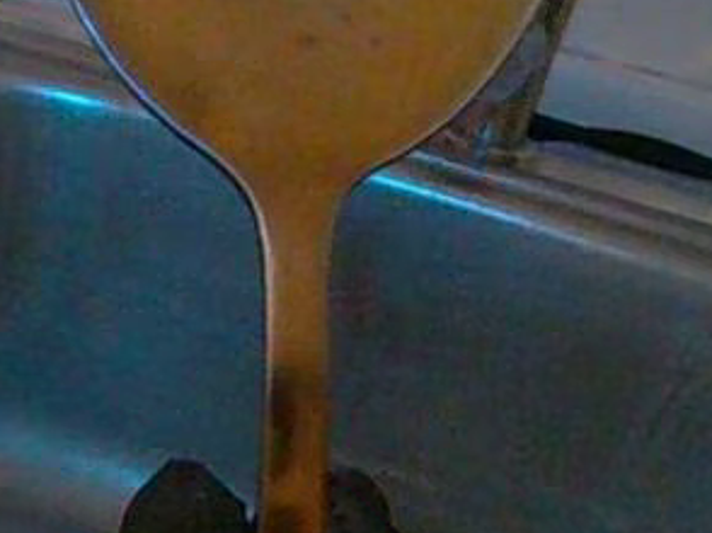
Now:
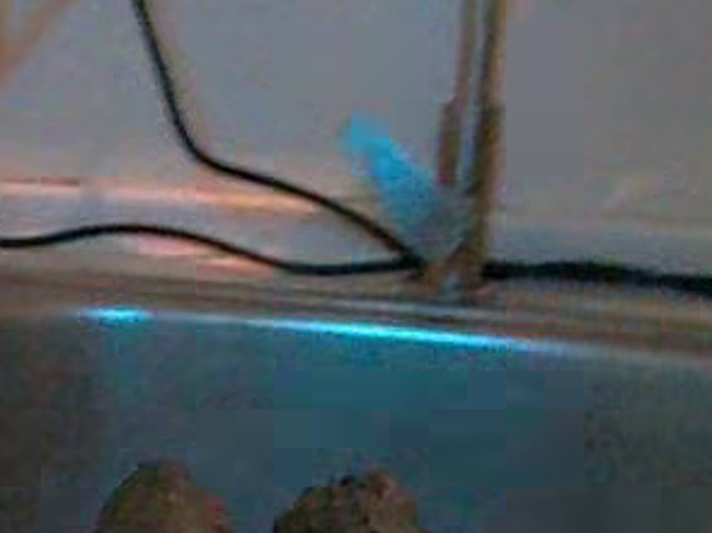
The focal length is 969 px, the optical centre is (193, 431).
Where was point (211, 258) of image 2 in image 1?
hidden
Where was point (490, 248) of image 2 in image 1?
[538, 99]
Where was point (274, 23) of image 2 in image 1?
out of view
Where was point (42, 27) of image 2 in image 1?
out of view
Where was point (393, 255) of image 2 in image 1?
hidden
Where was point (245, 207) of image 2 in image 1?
out of view
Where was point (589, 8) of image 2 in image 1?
out of view
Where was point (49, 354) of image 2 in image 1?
out of view
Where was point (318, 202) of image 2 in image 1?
out of view
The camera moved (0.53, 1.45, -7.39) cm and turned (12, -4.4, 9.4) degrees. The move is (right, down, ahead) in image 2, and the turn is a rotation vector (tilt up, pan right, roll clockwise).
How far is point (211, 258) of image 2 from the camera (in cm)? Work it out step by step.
Same point in image 1: hidden, so can't triangulate
Estimated depth ≈ 48.5 cm
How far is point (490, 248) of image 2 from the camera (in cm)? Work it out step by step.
Same point in image 1: (538, 99)
Lens distortion: small
With the camera's turn undone = (538, 99) rotated by (-12, 4.4, -9.4) degrees = (561, 251)
Parallax in x = 561 − 490 = 71 px
Pixels from centre = 561 − 193 = 368 px
Depth = (focal length × move right − pixels from centre × move ahead) ÷ parallax = (969 × 0.53 − 368 × (-7.39)) ÷ 71 = (513.57 − (-2719.52)) ÷ 71 = 3233.09 ÷ 71 = 45.5 cm
